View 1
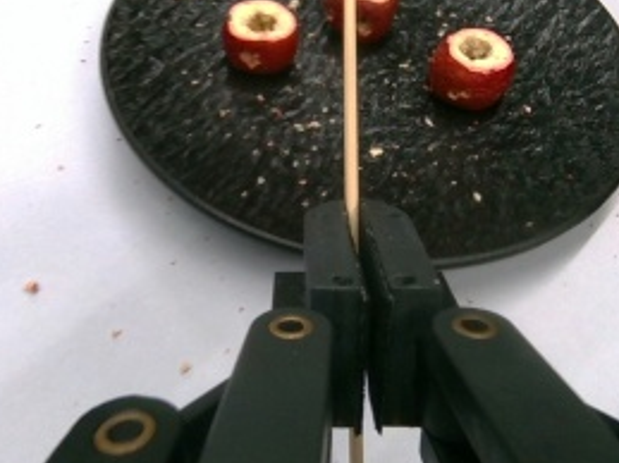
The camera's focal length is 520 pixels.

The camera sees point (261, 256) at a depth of 17 centimeters.
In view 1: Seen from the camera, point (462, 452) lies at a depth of 7 centimeters.
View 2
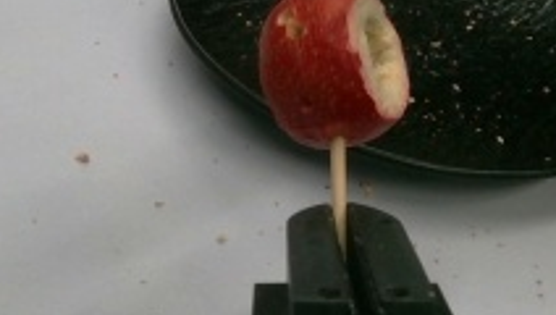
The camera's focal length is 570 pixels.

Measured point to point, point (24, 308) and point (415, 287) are 12 centimeters apart.
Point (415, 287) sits 8 centimeters from the camera.
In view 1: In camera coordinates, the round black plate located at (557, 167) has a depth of 18 centimeters.
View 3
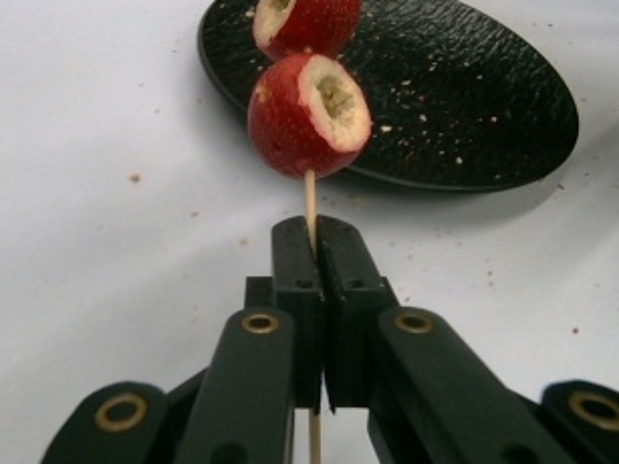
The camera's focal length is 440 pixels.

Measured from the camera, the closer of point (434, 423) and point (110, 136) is point (434, 423).
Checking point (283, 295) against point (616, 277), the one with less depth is point (283, 295).
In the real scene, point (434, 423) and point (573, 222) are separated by 20 centimeters, point to point.
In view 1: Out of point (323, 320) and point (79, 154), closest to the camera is point (323, 320).
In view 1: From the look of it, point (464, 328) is 7 centimeters from the camera.
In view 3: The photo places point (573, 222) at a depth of 22 centimeters.
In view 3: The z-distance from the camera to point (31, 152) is 18 centimeters.
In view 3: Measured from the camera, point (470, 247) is 20 centimeters away.
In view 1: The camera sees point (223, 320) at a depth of 16 centimeters.
